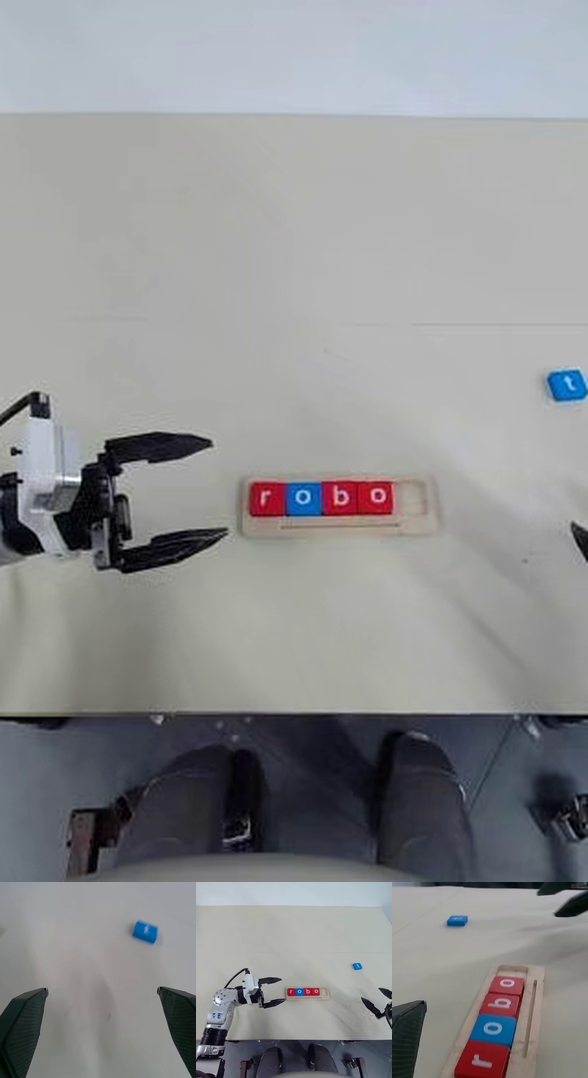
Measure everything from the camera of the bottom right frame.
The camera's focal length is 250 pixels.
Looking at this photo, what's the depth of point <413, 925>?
About 44.6 cm.

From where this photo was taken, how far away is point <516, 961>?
About 30.7 cm.

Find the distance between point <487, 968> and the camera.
About 29.2 cm.

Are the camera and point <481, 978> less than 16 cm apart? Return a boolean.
False

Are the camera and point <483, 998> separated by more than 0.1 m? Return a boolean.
True

